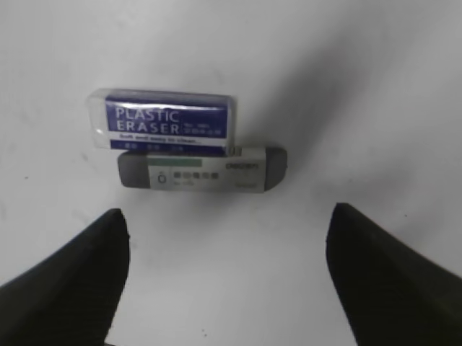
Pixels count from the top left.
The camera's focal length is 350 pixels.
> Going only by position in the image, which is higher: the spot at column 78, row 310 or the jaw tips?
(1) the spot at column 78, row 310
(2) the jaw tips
2
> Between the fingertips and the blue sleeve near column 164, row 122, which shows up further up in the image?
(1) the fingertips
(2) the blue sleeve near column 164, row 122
2
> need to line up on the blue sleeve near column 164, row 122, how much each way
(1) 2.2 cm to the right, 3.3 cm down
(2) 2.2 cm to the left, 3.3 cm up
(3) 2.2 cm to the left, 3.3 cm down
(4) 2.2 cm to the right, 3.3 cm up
2
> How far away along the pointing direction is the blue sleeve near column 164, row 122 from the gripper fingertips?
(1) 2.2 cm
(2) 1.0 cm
1
